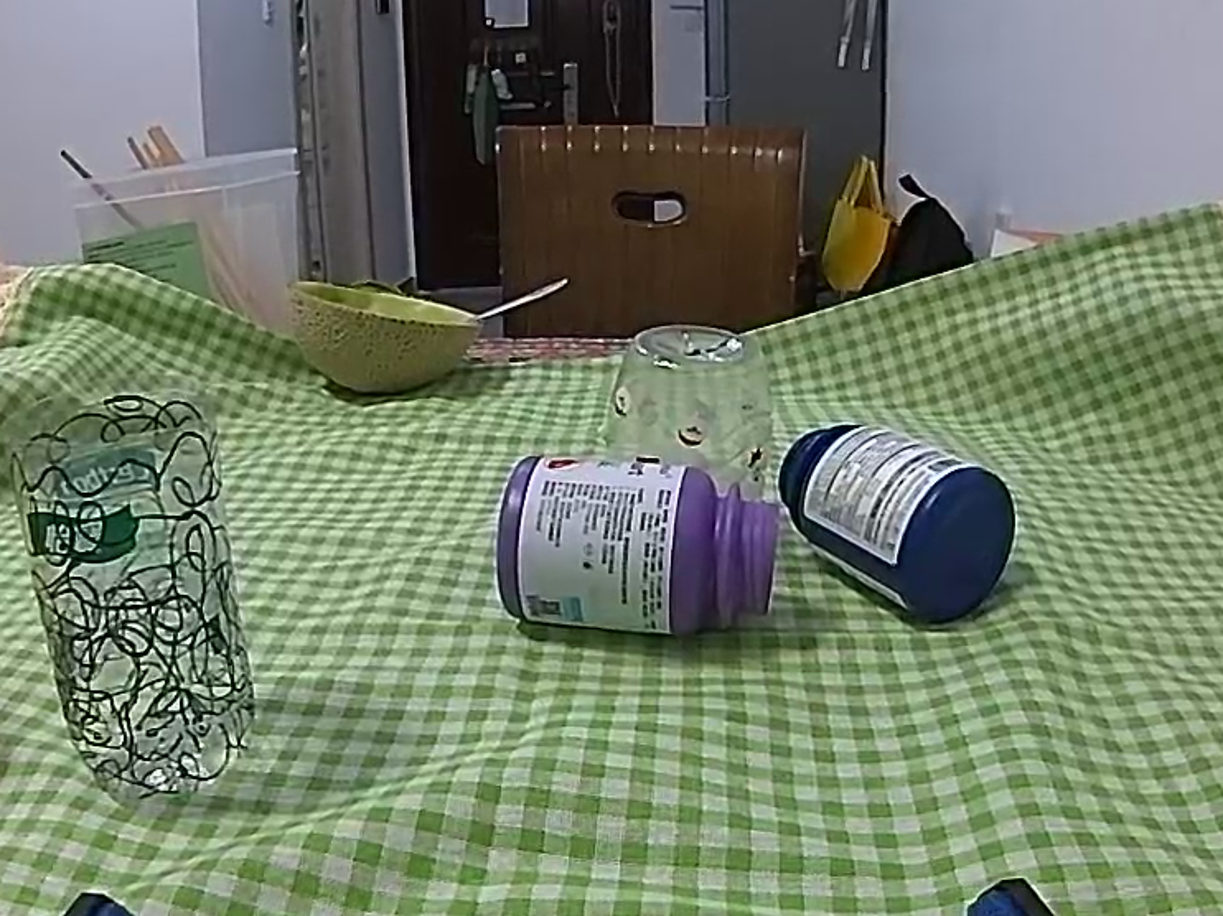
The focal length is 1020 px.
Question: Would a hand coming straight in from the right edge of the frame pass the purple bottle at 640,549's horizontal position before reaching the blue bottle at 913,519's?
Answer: no

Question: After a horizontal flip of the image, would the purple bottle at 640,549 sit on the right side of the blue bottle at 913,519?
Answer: yes

